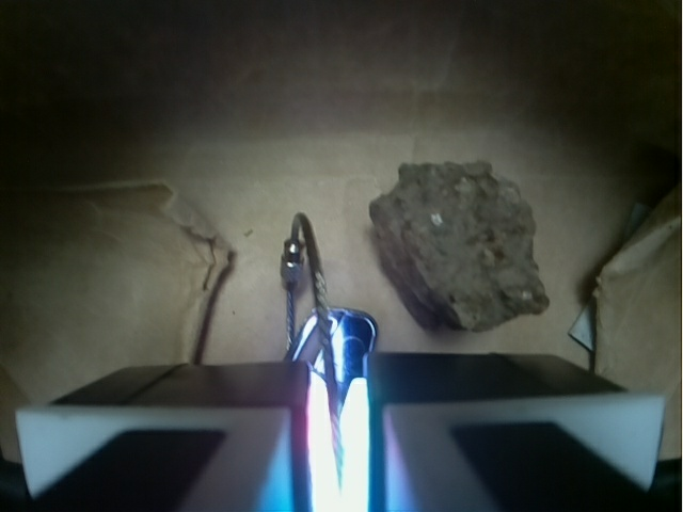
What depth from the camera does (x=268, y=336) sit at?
3.13 inches

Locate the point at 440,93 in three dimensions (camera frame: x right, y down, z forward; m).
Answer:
(0.030, -0.043, 0.089)

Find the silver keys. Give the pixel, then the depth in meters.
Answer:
(336,353), 0.079 meters

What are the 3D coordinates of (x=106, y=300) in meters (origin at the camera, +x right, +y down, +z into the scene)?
(-0.049, 0.009, 0.077)

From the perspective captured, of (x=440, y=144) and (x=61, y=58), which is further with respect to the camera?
(x=440, y=144)

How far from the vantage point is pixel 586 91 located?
0.090 metres

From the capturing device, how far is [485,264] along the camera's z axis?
6.2 centimetres

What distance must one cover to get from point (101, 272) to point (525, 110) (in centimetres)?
11.5

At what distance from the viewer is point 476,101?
3.56 inches

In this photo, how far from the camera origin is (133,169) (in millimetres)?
82

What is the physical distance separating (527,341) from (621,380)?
0.095 feet

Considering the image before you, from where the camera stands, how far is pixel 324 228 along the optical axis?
0.085 metres

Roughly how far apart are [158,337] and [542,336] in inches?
3.62

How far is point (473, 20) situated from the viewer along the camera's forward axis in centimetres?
7.7

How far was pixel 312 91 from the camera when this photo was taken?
0.085 meters

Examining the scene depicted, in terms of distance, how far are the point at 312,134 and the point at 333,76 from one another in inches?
0.58
